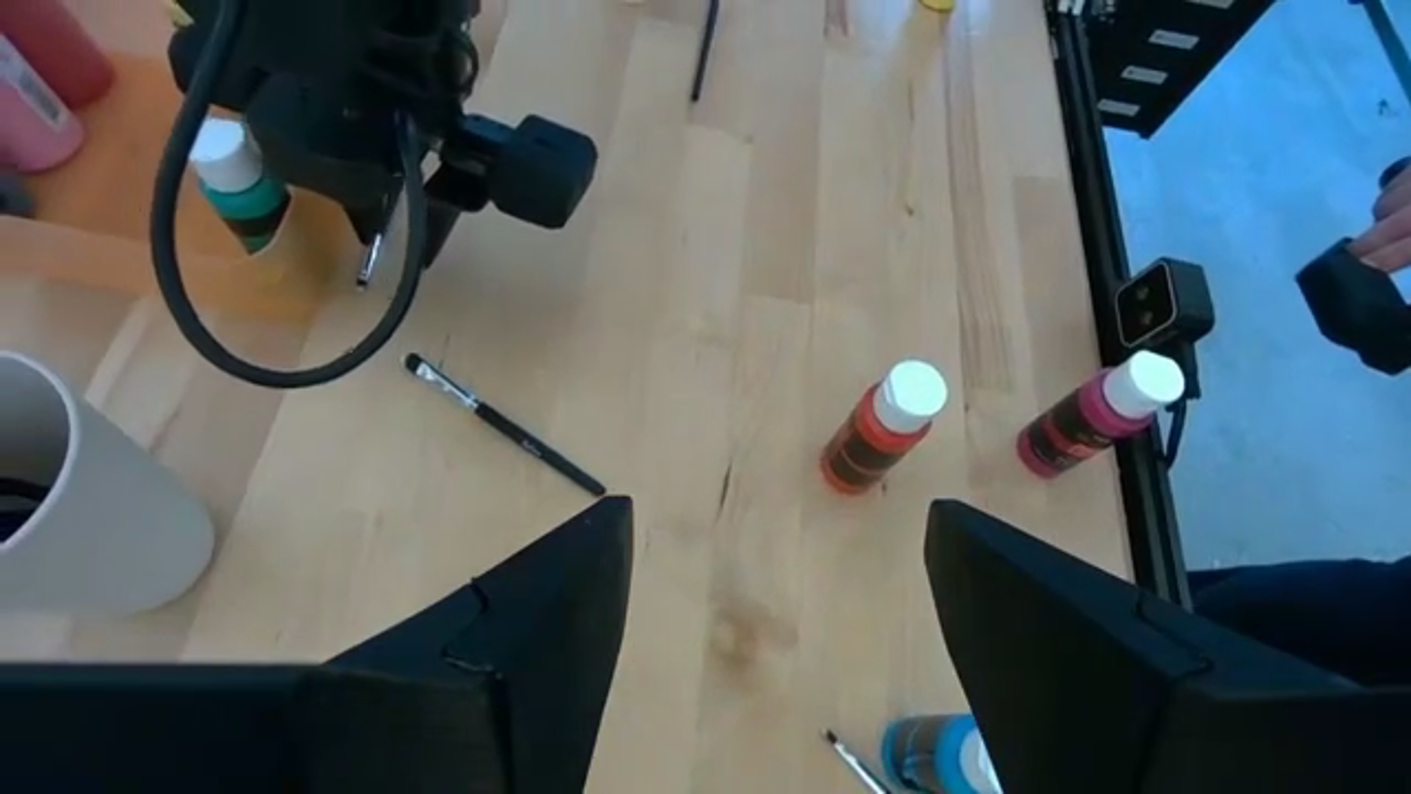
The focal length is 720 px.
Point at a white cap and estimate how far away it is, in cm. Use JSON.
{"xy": [909, 400], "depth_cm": 30.6}
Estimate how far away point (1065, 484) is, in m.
0.412
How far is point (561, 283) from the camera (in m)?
0.424
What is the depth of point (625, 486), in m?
0.378
